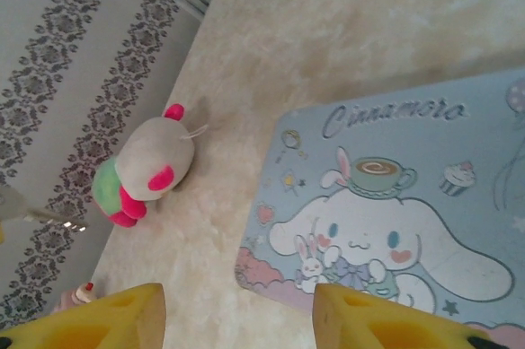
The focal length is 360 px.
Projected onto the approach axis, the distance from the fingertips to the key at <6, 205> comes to 4.4 centimetres.
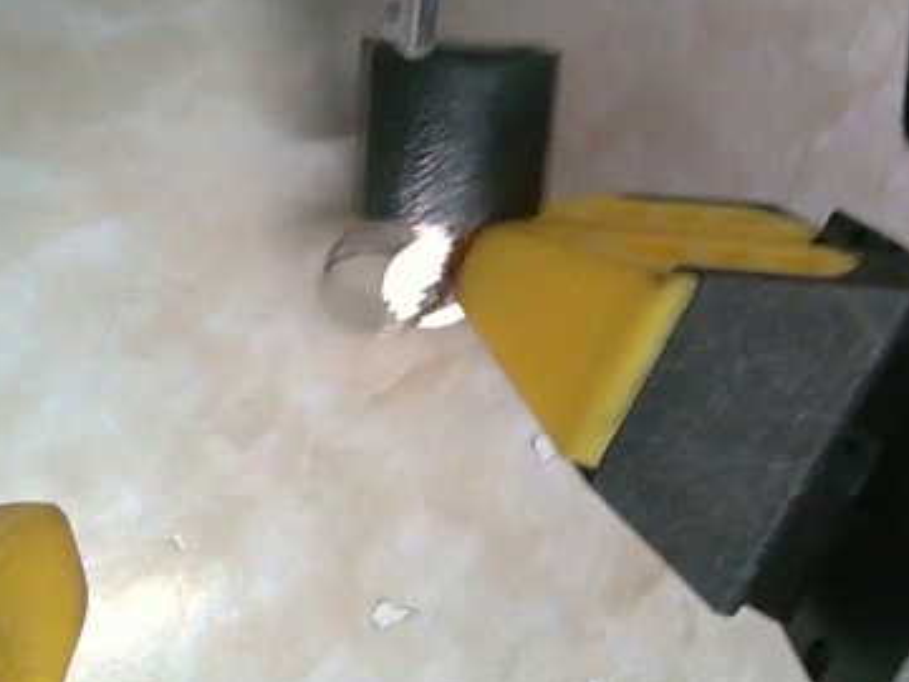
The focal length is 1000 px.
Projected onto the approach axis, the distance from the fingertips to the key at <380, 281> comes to 7.0 centimetres.
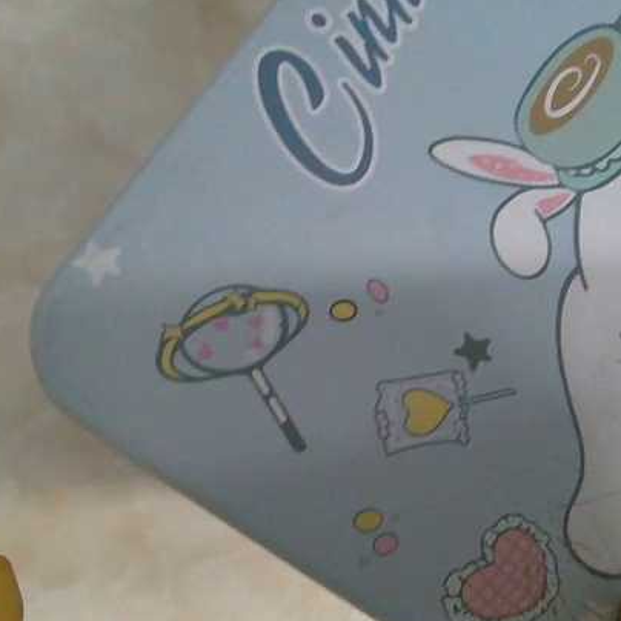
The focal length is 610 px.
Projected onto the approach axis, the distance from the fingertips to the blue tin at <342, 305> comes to 1.4 centimetres.
